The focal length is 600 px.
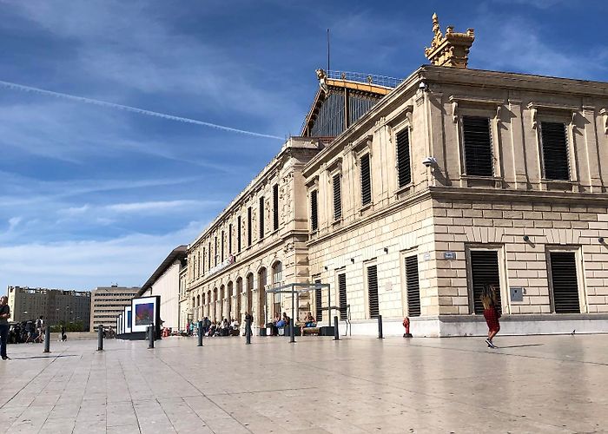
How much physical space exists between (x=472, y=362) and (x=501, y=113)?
1594 centimetres

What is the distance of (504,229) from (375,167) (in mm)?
7161

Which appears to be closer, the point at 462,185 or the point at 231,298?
the point at 462,185

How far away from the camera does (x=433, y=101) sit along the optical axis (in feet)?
78.6

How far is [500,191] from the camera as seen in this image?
938 inches

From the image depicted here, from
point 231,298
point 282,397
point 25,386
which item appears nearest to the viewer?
point 282,397

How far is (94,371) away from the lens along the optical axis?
41.0 ft

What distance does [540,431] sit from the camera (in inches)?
195

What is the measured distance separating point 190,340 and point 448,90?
20076mm

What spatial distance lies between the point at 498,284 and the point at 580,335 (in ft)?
11.1

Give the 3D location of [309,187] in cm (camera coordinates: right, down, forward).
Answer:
(36, -190, 3800)

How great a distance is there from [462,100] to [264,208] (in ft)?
75.5

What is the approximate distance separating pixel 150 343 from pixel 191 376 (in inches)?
562

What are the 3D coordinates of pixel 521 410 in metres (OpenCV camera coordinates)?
(2.16, 1.92, 5.96)

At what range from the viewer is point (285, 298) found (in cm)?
3772

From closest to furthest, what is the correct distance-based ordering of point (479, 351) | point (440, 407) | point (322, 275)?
point (440, 407)
point (479, 351)
point (322, 275)

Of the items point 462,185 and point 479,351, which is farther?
point 462,185

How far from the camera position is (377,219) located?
2778 cm

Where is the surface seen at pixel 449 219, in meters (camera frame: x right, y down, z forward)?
(5.63, 0.08, 23.22)

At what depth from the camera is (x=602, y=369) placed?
9211mm

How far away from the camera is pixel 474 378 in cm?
867

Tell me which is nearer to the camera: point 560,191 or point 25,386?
point 25,386

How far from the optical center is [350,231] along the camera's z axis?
30.9m
